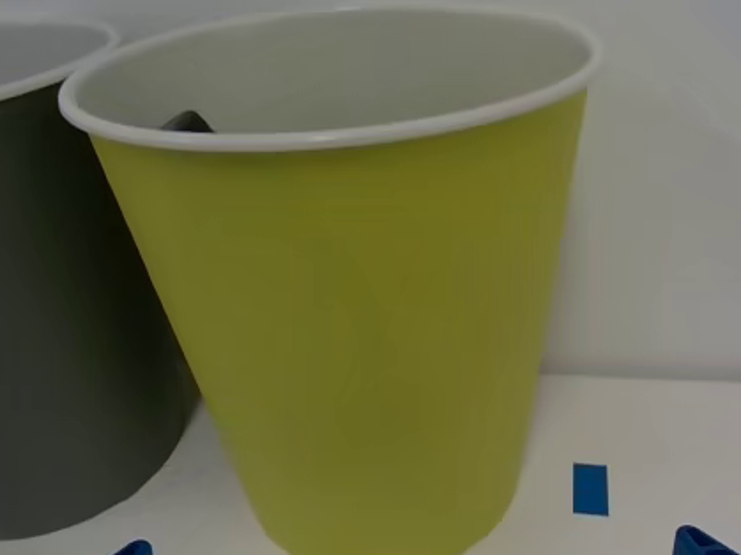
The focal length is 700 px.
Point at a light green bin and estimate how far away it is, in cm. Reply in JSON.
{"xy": [374, 317], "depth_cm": 24.1}
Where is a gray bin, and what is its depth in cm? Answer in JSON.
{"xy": [73, 317], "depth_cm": 32.5}
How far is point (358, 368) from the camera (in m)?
0.26
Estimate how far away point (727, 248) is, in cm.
40.6
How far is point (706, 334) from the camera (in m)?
0.44
